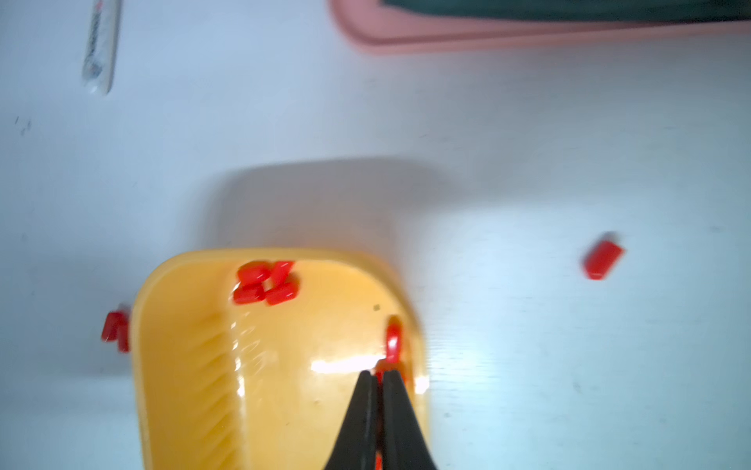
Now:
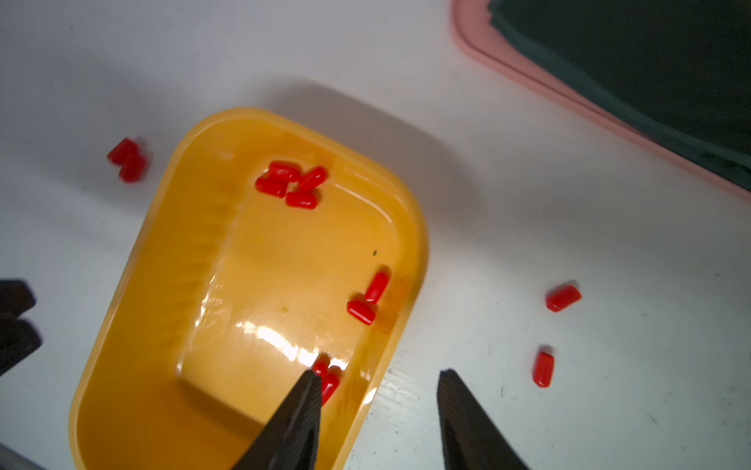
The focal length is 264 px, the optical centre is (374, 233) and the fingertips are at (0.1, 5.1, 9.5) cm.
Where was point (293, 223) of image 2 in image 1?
[287, 317]
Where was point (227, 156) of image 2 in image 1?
[189, 295]
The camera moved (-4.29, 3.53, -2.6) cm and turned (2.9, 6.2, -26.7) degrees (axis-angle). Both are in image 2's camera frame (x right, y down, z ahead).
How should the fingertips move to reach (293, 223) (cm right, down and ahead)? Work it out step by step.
Same point in image 1: (287, 317)
Lens distortion: small
With the camera's turn undone = (287, 317) rotated by (-2.9, -6.2, 26.7) degrees = (219, 278)
Parallax in x = 219 - 293 = -74 px
Pixels from centre = 219 - 374 = -155 px
Depth = (focal length · move right - pixels from centre · move ahead) / parallax = (264 · (-4.29) - (-155) · (-2.6)) / (-74) = (-1132.56 - 403) / (-74) = -1535.56 / (-74) = 20.8 cm
Right of the camera = (x - centre x) · depth / focal length = (293 - 374) · 20.8 / 264 = -6.4 cm
Down from the camera = (y - centre y) · depth / focal length = (223 - 233) · 20.8 / 264 = -0.8 cm
From the fingertips = (right, down, depth) - fingertips = (-6.4, -0.8, 20.8) - (0.1, 5.1, 9.5) = (-6.5, -5.9, 11.3) cm
Would the fingertips close on that exact spot? no
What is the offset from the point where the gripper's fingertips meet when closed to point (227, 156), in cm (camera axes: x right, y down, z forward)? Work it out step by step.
Same point in image 1: (189, 295)
Lens distortion: small
With the camera's turn undone = (189, 295) rotated by (-2.9, -6.2, 26.7) degrees = (130, 209)
Parallax in x = 130 - 227 = -97 px
Pixels from centre = 130 - 374 = -244 px
Depth = (focal length · move right - pixels from centre · move ahead) / parallax = (264 · (-4.29) - (-244) · (-2.6)) / (-97) = (-1132.56 - 634.4) / (-97) = -1766.96 / (-97) = 18.2 cm
Right of the camera ≈ -10.2 cm
Down from the camera ≈ -4.9 cm
From the fingertips = (right, down, depth) - fingertips = (-10.2, -4.9, 18.2) - (0.1, 5.1, 9.5) = (-10.3, -10.0, 8.7) cm
Would the fingertips close on that exact spot? no
